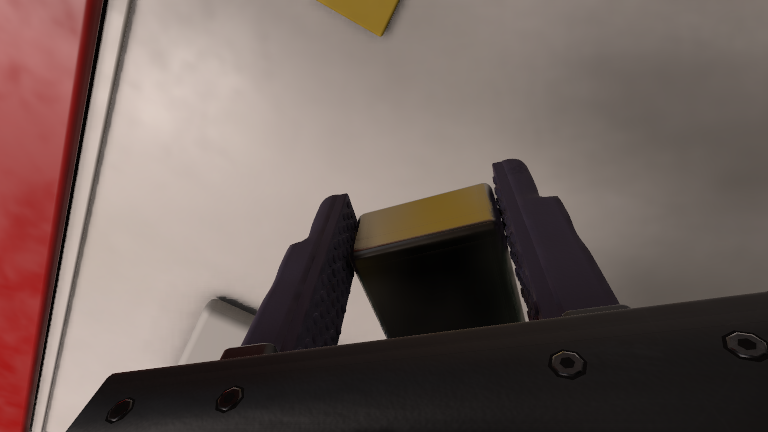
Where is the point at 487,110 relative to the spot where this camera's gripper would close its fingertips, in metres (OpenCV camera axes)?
(0.053, -0.063, 0.118)

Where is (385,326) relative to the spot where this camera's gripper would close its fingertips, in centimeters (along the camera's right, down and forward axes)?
(-1.4, 4.5, -0.4)

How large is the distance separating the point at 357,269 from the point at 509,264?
4.8 cm

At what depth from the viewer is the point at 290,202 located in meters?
0.319

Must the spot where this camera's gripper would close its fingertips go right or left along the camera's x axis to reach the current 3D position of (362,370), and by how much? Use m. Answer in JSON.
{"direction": "left", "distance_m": 0.018}

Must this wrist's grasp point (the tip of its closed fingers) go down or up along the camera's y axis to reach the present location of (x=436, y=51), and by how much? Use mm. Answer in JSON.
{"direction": "up", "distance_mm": 95}

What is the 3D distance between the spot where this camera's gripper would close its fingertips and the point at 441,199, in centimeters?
1.0

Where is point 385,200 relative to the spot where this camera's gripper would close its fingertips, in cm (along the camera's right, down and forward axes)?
(-1.3, -0.6, 15.9)

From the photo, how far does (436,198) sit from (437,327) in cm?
4.5

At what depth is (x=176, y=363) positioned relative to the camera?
0.433 m

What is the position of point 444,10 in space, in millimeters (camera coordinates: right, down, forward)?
(35, -120, 243)

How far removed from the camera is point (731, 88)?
25.0cm

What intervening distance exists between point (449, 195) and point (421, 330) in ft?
0.160

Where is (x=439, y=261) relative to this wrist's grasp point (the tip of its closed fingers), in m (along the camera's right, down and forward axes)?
(0.003, 0.020, -0.020)

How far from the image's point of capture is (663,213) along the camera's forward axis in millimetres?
297

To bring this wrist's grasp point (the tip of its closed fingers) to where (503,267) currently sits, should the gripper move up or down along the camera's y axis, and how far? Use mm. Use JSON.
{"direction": "down", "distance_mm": 21}

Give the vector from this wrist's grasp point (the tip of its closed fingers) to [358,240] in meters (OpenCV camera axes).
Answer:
(-0.023, 0.013, -0.012)

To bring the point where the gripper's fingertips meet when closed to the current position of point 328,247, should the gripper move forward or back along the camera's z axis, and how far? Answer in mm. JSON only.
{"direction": "back", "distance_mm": 29}

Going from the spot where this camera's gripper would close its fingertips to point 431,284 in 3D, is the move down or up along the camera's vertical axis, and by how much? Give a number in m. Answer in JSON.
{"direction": "down", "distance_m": 0.028}

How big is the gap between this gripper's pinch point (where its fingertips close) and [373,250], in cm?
3.1
